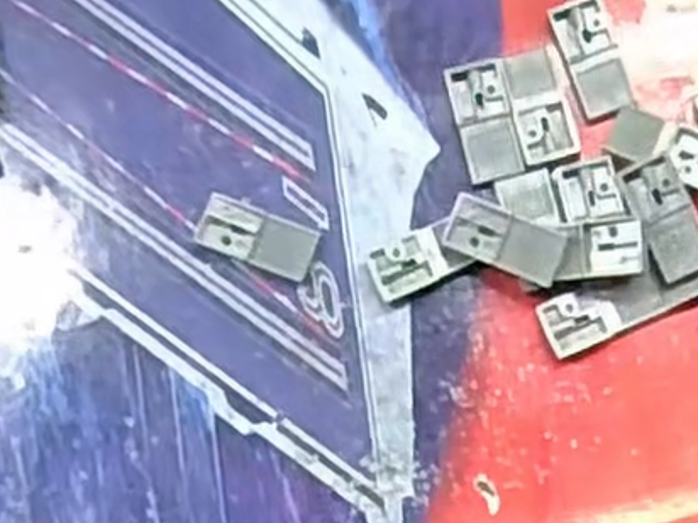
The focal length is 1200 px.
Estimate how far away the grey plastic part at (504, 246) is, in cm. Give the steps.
Opposite edges: (449, 216), (560, 264)
Physical span: about 2.8 cm
Span in the image = sqrt((560 - 449)^2 + (264 - 216)^2) = 121 px
Depth = focal length * physical span / span in the image = 1200 * 2.8 / 121 = 27.8 cm
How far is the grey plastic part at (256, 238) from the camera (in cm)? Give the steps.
Opposite edges: (200, 217), (314, 259)
Physical span: about 2.9 cm
Span in the image = sqrt((314 - 200)^2 + (259 - 217)^2) = 121 px
Depth = focal length * physical span / span in the image = 1200 * 2.9 / 121 = 28.8 cm
